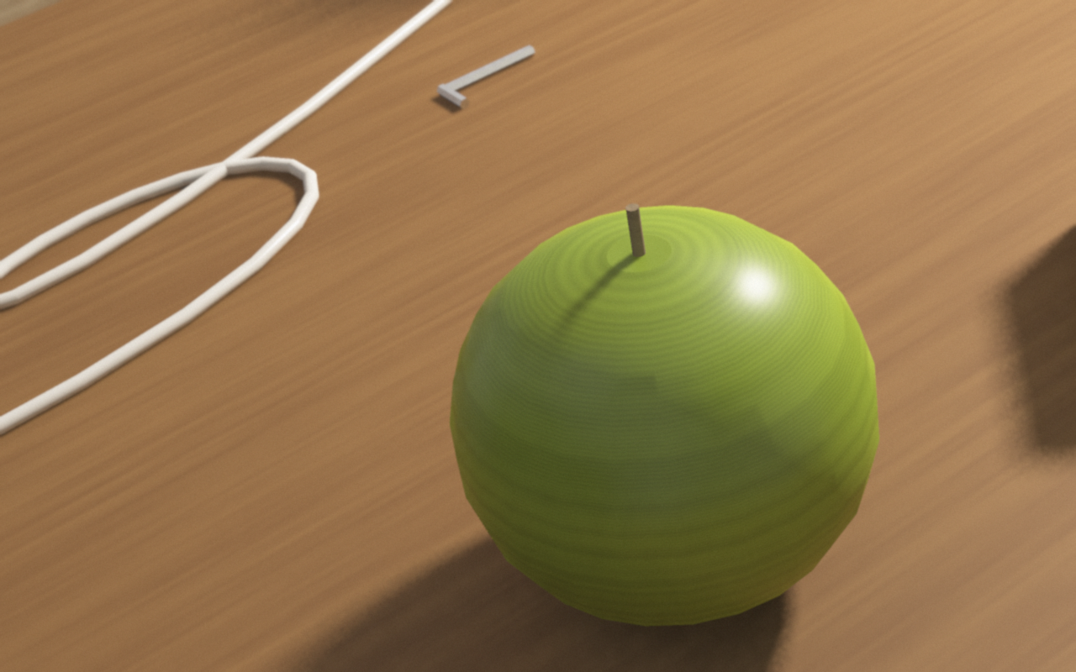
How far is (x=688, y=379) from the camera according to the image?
320 millimetres

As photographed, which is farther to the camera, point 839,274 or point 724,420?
point 839,274

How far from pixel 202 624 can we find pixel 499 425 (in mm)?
97

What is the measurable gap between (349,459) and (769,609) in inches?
4.40

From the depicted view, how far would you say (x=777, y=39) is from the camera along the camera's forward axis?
1.830 feet

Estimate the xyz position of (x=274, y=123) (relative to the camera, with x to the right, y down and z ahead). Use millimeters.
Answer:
(-82, -66, 565)

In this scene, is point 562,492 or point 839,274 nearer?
point 562,492

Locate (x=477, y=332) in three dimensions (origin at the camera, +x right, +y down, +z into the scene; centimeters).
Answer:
(-1.1, -0.1, 34.8)

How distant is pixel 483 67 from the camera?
0.57 m

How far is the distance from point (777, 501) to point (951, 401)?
0.10 m

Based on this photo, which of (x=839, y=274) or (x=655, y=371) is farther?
(x=839, y=274)

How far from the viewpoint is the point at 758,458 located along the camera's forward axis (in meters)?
0.32

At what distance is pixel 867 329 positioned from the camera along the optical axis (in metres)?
0.44

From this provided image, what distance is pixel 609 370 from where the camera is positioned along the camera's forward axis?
1.058 feet

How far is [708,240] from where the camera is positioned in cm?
34.1

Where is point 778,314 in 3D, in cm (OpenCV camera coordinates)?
(4.4, -0.4, 32.9)

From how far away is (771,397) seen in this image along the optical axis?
1.059ft

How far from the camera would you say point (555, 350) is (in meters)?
0.33

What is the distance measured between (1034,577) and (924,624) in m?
0.03

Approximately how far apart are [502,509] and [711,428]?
45mm

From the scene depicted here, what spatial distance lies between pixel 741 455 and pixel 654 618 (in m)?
0.04
